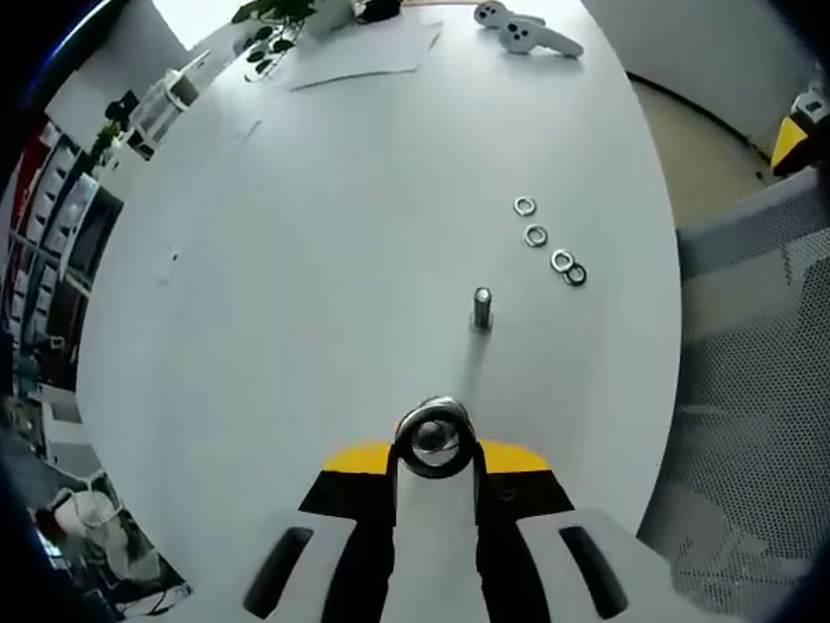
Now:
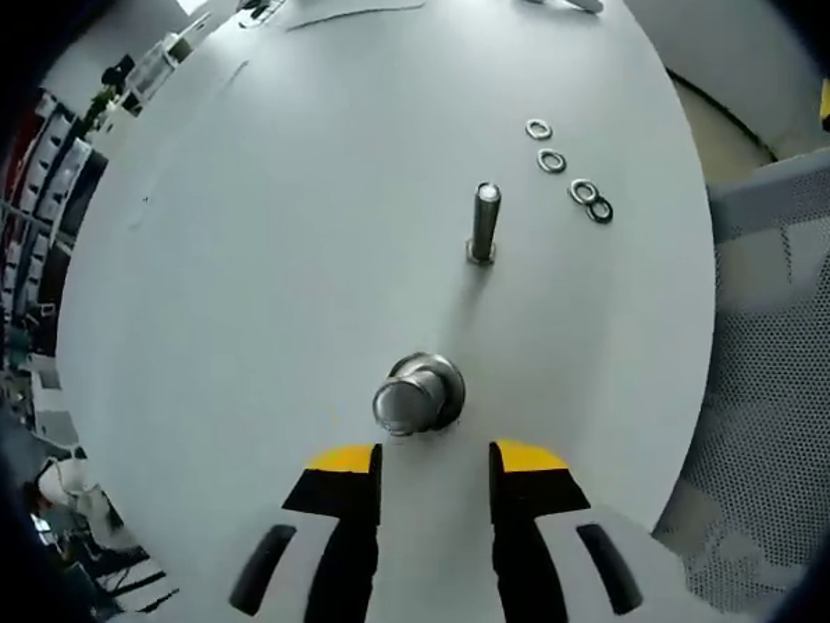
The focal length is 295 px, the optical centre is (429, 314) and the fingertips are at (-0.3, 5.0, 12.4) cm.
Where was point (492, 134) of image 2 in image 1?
[486, 213]
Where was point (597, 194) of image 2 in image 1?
[574, 261]
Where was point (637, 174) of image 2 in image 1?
[611, 235]
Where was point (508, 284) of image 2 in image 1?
[504, 342]
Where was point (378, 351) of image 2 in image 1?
[393, 388]
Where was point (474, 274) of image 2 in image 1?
[477, 341]
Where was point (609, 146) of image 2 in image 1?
[586, 212]
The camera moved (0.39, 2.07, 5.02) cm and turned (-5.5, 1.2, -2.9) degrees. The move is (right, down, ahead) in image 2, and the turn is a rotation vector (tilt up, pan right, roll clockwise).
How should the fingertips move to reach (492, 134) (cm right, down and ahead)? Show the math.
Match in image 1: (486, 213)
Lens distortion: too large to triangulate
Depth by eye: about 17.1 cm
Right of the camera: about 4.3 cm
Down from the camera: about -12.3 cm
From the fingertips = (right, down, depth) - fingertips = (4.3, -12.3, 17.1) - (-0.3, 5.0, 12.4) = (4.6, -17.3, 4.7) cm
Between the fingers? no
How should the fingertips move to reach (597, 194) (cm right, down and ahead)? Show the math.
Match in image 1: (574, 261)
Lens distortion: too large to triangulate
Depth by eye: about 15.5 cm
Right of the camera: about 10.8 cm
Down from the camera: about -7.7 cm
From the fingertips = (right, down, depth) - fingertips = (10.8, -7.7, 15.5) - (-0.3, 5.0, 12.4) = (11.1, -12.7, 3.1) cm
Between the fingers? no
